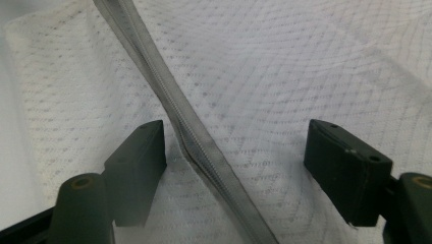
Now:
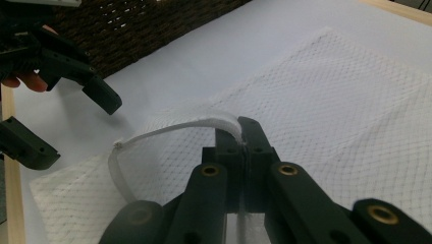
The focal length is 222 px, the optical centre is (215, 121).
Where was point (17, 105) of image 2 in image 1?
out of view
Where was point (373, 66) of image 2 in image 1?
out of view
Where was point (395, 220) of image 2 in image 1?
on the gripper
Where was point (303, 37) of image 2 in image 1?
out of view
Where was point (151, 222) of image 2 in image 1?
on the gripper
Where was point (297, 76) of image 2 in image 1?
out of view
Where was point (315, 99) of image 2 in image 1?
out of view
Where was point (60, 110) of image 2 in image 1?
out of view
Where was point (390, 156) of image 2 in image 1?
out of view
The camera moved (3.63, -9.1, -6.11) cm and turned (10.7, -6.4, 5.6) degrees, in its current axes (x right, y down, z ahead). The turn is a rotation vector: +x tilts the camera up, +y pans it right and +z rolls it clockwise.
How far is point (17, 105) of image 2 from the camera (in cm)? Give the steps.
Match in image 1: out of view, so can't triangulate
Depth by eye ~ 32.6 cm
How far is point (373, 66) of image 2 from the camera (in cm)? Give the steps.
Match in image 1: out of view, so can't triangulate
Depth by eye ~ 25.4 cm
